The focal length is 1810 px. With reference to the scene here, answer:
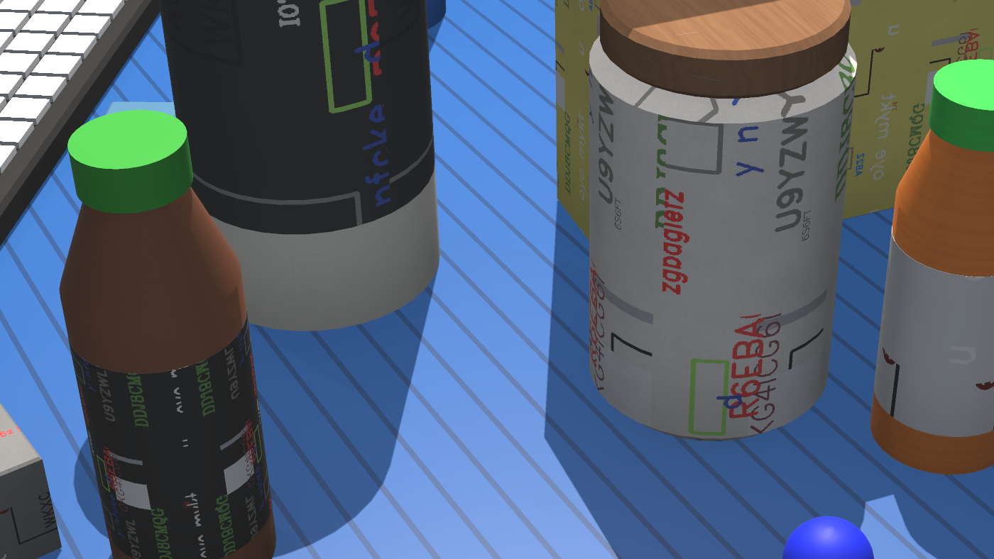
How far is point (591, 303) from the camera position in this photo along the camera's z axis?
574 millimetres

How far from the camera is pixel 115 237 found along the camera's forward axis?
45.8 centimetres

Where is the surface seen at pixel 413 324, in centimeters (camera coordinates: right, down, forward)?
(-2.9, 1.6, 62.8)

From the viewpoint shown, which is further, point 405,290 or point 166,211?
point 405,290

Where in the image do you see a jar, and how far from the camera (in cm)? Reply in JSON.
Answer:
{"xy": [716, 208], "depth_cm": 51.6}

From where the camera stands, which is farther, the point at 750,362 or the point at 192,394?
the point at 750,362

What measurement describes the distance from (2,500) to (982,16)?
375 mm

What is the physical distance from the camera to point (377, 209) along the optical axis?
609mm

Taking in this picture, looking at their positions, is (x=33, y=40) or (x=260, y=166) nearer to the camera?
(x=260, y=166)

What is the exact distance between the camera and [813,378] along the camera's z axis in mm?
568

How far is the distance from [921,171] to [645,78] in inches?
3.29

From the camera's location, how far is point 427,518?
545 mm

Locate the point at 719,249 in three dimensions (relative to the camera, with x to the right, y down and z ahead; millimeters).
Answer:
(64, -9, 523)

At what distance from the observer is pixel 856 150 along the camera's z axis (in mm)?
659

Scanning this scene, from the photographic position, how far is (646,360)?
555 millimetres

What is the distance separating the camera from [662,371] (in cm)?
55.4

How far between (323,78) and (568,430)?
13.7 centimetres

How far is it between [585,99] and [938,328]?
0.167 m
